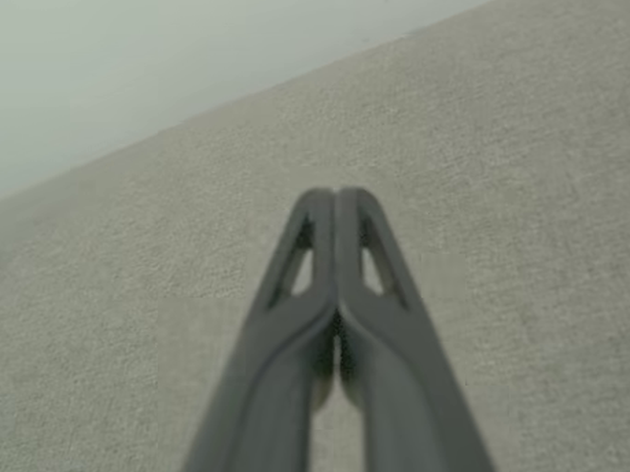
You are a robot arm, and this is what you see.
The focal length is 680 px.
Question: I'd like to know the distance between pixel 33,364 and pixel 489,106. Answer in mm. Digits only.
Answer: 279

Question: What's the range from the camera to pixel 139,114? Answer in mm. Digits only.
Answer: 737

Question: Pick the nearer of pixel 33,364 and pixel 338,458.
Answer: pixel 338,458

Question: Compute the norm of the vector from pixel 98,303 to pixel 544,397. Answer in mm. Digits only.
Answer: 254

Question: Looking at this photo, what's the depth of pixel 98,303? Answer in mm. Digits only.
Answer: 382

